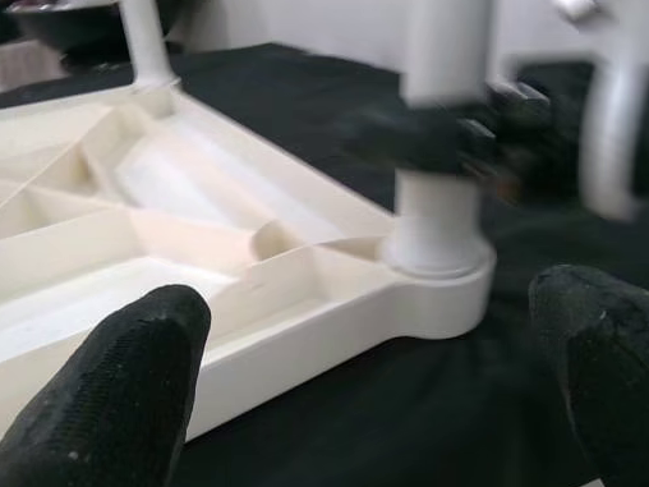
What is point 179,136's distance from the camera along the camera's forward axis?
50.8 centimetres

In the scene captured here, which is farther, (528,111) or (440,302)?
(440,302)

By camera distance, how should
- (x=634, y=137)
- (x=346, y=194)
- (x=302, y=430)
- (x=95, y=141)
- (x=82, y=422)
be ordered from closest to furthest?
1. (x=82, y=422)
2. (x=634, y=137)
3. (x=302, y=430)
4. (x=346, y=194)
5. (x=95, y=141)

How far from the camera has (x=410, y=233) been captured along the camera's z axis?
0.814 ft

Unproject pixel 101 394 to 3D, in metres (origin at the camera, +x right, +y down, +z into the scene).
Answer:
(-0.029, 0.019, 0.067)

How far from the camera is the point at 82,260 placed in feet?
1.082

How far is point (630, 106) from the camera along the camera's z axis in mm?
167

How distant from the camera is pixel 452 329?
0.847 feet

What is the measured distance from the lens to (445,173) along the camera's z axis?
0.696 ft

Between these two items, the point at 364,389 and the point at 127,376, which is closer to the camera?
the point at 127,376

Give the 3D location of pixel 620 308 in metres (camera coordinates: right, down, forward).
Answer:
(0.044, 0.010, 0.076)

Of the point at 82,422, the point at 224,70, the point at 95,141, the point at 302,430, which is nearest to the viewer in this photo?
the point at 82,422

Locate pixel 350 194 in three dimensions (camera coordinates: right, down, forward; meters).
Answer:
(0.016, -0.031, 0.335)

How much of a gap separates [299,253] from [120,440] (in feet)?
0.709

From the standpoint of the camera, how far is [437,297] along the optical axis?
0.811ft

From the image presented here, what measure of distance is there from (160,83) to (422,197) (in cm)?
48.6

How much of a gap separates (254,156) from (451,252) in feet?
0.766

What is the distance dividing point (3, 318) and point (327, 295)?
0.588 feet

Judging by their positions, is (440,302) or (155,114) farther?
(155,114)

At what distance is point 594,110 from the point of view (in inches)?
6.84

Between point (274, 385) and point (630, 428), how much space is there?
7.29 inches

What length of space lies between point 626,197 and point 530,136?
40 mm

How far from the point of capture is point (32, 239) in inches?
12.72
